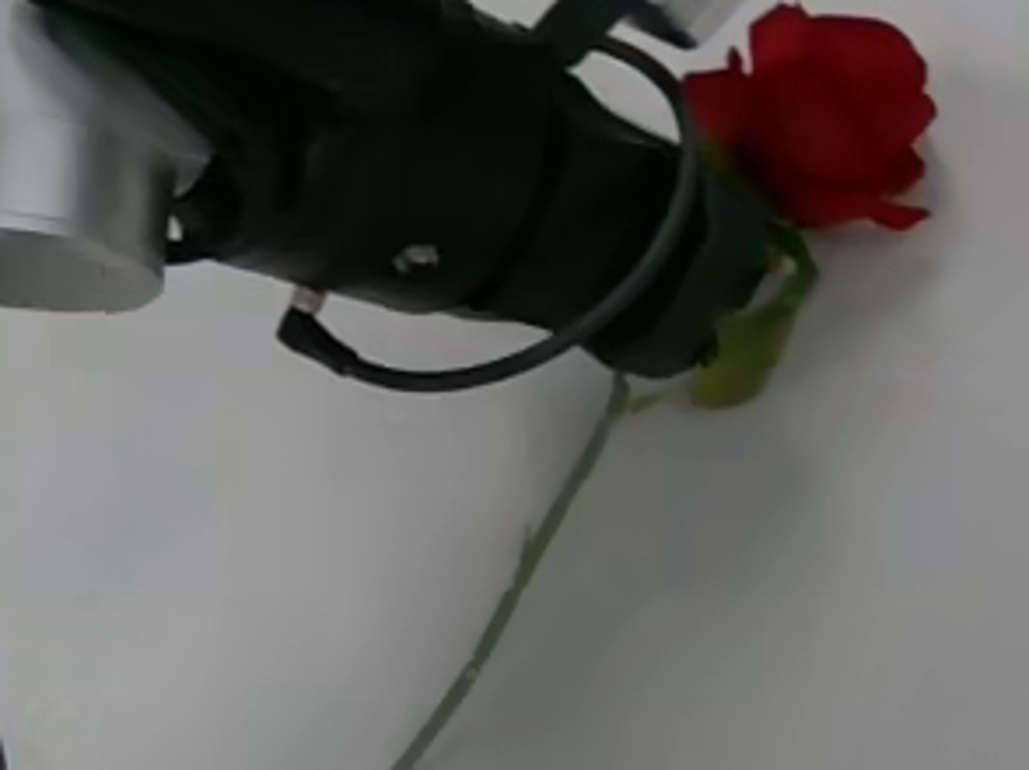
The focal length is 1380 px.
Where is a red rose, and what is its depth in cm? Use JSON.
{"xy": [824, 124], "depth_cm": 43.3}
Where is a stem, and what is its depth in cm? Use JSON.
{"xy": [579, 474], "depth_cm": 48.6}
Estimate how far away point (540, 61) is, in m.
0.363
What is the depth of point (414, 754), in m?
0.472
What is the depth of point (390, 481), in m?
0.544
